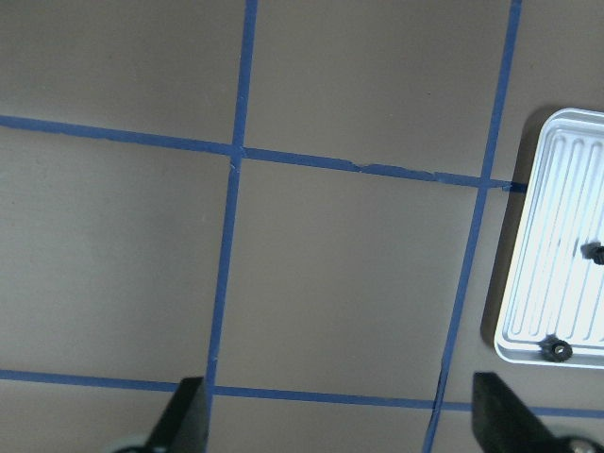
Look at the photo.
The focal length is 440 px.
### Estimate the camera's range to point (419, 153). Reply in plain English.
417 mm or so.

### please estimate depth for point (270, 85)
Reply in plain English.
About 392 mm from the camera.

### what depth is point (297, 420) at
Reply in plain English.
I'd estimate 461 mm.

### I want to know how far the tray located at (558, 236) is from the camera. Reply in plain English.
The tray located at (558, 236) sits about 447 mm away.

### So how far away from us is point (268, 391) in this picture? Reply in plain English.
Maybe 451 mm.

### Between the tray located at (558, 236) and point (230, 165), what's the distance? Reply in plain English.
roughly 336 mm

### So how far away from us is point (521, 300) in this picture? Reply in plain English.
Looks like 457 mm.

### Now find how far point (500, 32) is from point (270, 85). Reply in plain English.
Around 217 mm.

